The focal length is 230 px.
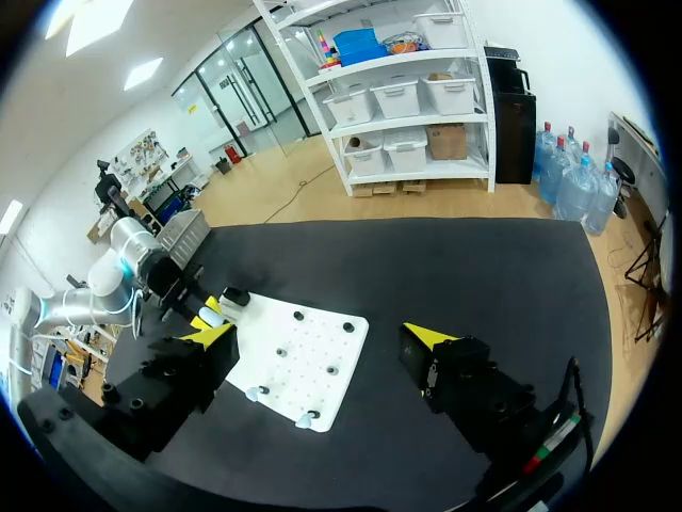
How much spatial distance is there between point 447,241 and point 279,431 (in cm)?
36.0

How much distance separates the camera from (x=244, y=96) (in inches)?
121.36

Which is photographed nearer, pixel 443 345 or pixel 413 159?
pixel 443 345

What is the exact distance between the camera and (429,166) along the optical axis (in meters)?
1.425

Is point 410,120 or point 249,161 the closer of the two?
point 410,120

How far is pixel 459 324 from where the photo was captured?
0.228m

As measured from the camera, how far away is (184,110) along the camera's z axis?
3.384m

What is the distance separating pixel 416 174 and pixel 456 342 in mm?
1587

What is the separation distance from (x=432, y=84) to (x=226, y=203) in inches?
107.09

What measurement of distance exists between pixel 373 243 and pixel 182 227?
73.7 centimetres

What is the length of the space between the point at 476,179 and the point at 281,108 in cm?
305.0

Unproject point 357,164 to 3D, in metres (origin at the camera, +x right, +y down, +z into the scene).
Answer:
(0.223, -0.626, 1.591)

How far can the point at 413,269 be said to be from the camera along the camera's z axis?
1.008 ft

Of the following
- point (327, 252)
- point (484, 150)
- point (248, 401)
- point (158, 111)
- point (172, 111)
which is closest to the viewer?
point (248, 401)

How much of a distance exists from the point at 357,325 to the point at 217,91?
15.015 ft

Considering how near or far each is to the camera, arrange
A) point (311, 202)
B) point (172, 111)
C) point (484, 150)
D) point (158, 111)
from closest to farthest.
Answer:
point (484, 150)
point (311, 202)
point (158, 111)
point (172, 111)

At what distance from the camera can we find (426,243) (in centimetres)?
32.7

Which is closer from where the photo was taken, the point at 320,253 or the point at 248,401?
the point at 248,401

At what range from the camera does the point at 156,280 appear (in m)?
0.296

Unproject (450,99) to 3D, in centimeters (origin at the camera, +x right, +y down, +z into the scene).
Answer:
(69.1, -84.0, 92.3)

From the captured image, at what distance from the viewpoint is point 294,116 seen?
124.76 inches

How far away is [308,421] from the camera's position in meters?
0.189

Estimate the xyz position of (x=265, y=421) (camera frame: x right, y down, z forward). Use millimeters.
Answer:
(-82, 230, 227)
